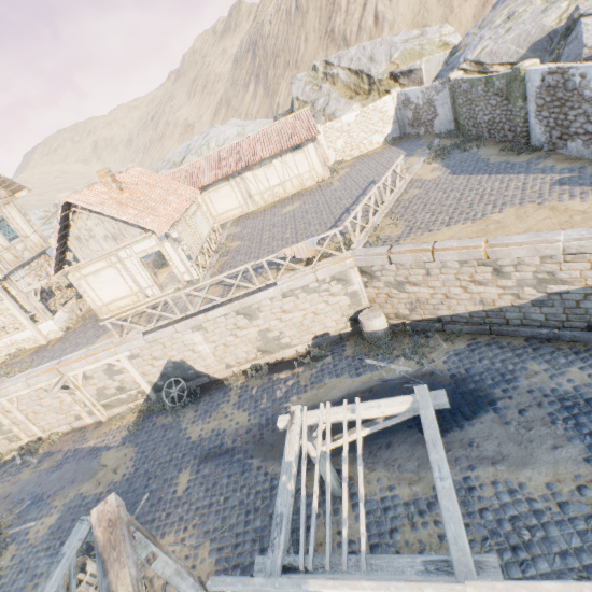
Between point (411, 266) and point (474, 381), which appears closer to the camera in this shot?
point (474, 381)

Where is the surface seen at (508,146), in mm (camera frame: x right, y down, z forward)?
(9558, -6770, 15606)

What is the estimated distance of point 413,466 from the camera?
9.21 meters

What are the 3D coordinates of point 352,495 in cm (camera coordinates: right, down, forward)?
(142, 510, 919)

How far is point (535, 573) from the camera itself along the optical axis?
6854mm

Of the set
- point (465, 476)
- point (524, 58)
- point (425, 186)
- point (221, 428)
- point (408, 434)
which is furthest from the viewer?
point (524, 58)

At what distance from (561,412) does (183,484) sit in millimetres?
11026

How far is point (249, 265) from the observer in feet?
41.9

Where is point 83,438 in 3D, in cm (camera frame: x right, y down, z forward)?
(-964, 640, 1554)

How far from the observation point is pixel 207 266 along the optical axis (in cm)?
1740

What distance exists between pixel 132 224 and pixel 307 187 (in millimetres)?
12631

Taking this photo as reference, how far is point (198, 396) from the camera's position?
14855 millimetres

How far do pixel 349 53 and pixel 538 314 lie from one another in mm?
27653

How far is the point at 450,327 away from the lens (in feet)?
40.5

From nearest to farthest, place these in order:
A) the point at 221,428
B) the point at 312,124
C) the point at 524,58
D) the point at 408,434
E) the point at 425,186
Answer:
the point at 408,434
the point at 221,428
the point at 425,186
the point at 524,58
the point at 312,124

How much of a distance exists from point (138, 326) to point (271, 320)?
5.49m

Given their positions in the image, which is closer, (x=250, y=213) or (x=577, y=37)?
(x=577, y=37)

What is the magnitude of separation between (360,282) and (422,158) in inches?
397

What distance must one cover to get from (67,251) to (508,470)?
60.0ft

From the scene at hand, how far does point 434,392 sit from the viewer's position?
23.5ft

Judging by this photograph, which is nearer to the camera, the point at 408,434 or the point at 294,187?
the point at 408,434

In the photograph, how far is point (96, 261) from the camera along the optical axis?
52.6 ft

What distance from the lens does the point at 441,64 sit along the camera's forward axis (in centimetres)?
2443
